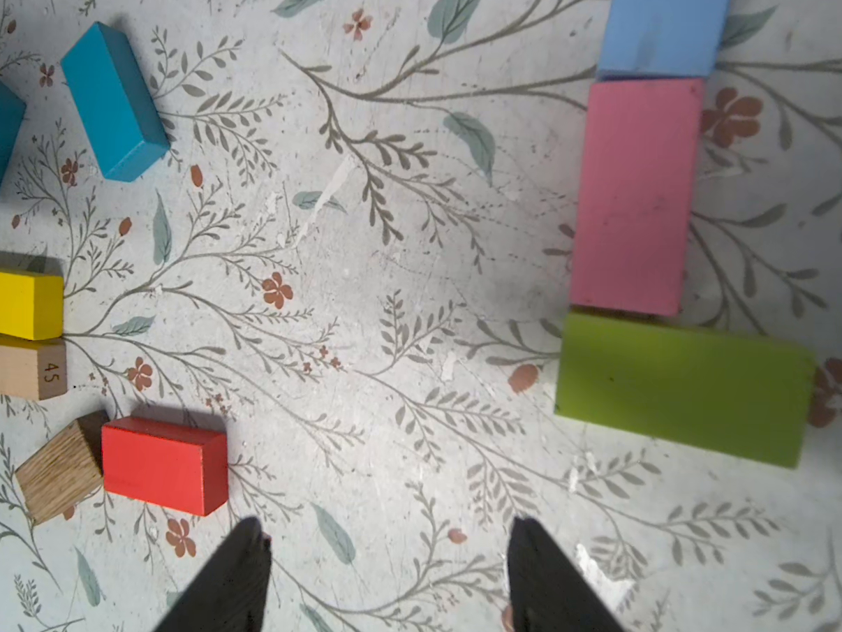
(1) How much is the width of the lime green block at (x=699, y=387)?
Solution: About 1.2 inches
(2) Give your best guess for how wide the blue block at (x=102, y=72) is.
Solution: About 1.3 inches
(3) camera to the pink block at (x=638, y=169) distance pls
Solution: About 5.2 inches
